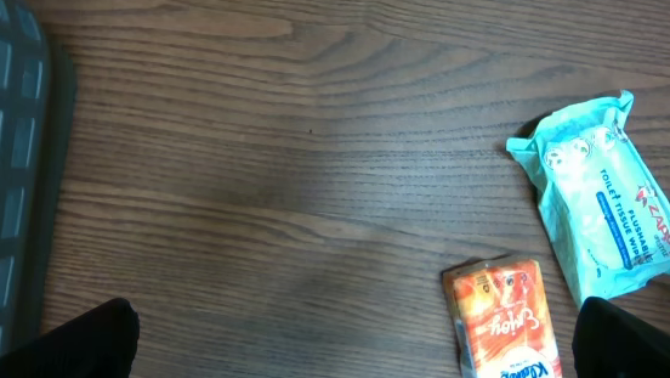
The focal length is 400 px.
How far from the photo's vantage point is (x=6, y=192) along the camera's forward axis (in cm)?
19.8

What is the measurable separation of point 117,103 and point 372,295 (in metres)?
0.205

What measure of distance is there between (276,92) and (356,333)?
16.2cm

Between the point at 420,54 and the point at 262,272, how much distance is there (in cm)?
17.3

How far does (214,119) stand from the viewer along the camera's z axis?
25.5 cm

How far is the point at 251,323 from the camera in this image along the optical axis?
0.253m

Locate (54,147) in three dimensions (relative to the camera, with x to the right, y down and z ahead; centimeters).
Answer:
(-17.2, -2.5, 24.5)

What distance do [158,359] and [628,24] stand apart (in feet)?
1.229

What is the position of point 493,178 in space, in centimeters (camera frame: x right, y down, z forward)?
(10.2, -0.7, 25.1)

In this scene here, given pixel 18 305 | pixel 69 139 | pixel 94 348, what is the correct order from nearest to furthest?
pixel 94 348 → pixel 18 305 → pixel 69 139

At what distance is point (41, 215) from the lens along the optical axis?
243 mm

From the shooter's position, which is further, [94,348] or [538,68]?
[538,68]

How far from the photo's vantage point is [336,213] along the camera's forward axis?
0.253 meters

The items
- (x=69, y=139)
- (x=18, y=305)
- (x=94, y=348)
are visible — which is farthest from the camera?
(x=69, y=139)

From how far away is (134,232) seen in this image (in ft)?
0.836

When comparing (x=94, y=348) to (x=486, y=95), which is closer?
(x=94, y=348)

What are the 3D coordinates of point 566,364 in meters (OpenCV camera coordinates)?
(0.149, 0.113, 0.249)

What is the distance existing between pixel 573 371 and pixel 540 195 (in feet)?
0.384

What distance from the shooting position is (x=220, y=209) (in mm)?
254

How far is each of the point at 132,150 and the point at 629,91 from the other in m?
0.325

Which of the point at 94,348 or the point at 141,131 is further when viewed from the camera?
the point at 141,131

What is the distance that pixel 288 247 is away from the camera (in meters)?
0.253

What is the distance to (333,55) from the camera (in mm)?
254
